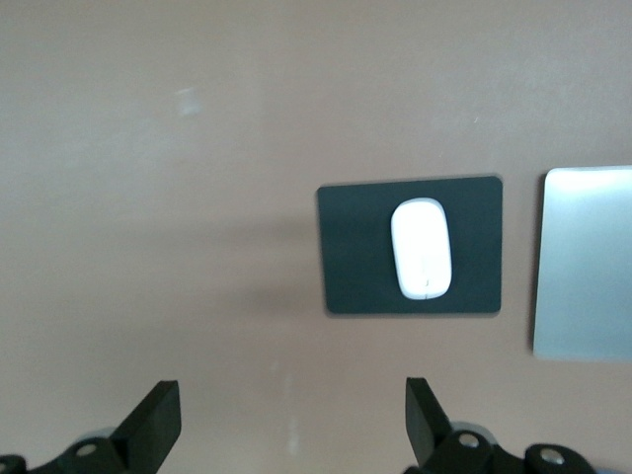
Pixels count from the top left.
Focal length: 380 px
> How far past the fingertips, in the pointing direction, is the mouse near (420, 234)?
26.2 centimeters.
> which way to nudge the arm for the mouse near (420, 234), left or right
Right.
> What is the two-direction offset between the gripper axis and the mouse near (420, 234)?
Right: 12.1 centimeters, up: 4.7 centimeters.
